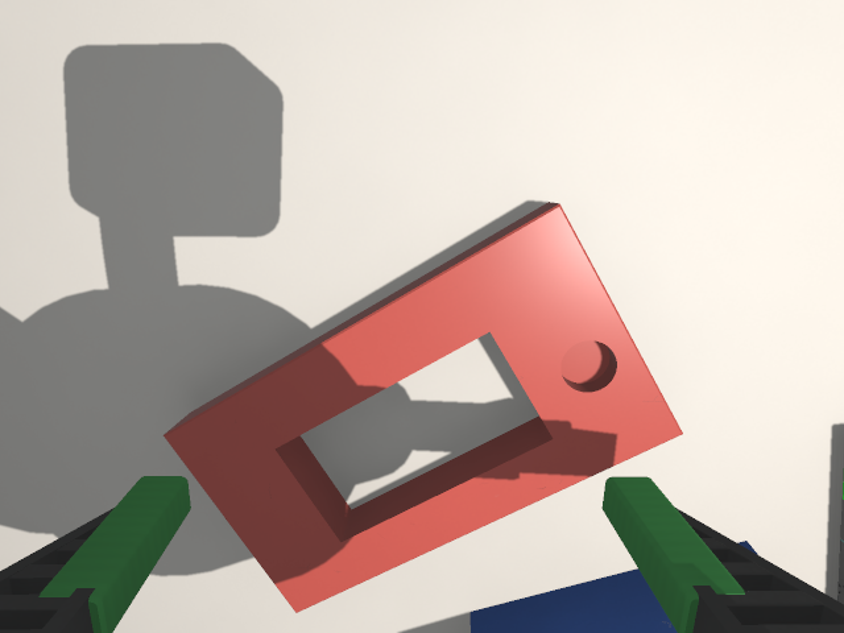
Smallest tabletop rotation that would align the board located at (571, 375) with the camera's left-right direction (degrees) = 31
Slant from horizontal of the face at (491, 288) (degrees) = 0
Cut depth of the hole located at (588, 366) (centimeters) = 0.6
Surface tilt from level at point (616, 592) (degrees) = 90
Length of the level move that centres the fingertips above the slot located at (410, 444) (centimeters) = 0.7
